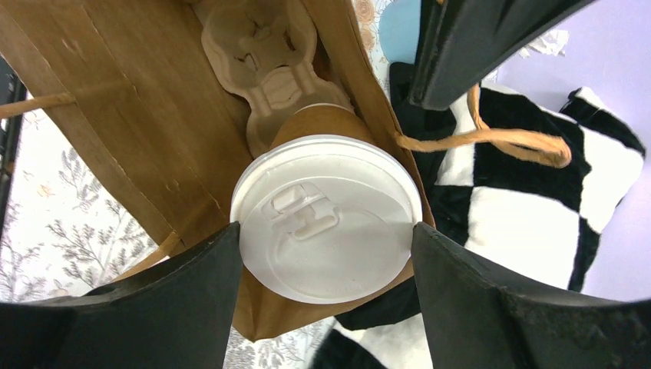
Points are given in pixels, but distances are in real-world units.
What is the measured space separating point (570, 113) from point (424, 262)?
1.885ft

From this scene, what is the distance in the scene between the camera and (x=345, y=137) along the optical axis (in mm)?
132

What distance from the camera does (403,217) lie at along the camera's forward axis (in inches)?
5.37

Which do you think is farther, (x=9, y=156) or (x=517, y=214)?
(x=517, y=214)

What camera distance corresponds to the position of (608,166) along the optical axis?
0.461 m

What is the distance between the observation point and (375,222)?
0.137 meters

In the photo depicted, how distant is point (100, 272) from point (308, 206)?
0.962 feet

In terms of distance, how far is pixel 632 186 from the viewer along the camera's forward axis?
51.6 centimetres

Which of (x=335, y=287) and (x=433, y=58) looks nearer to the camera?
(x=433, y=58)

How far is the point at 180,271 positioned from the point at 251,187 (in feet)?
0.167

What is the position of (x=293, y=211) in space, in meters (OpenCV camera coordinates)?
(-0.014, 0.009, 0.133)

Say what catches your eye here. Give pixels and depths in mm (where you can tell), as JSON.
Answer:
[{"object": "brown pulp carrier", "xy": [265, 47]}, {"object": "white lid", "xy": [330, 207], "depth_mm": 133}]

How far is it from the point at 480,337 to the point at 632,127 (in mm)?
645

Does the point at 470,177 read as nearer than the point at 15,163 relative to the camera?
No

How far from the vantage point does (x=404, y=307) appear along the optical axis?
0.413 m

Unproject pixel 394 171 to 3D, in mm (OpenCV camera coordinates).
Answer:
(27, -7, 134)

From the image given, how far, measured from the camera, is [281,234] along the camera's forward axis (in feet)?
0.451

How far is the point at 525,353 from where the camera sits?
6.1 centimetres
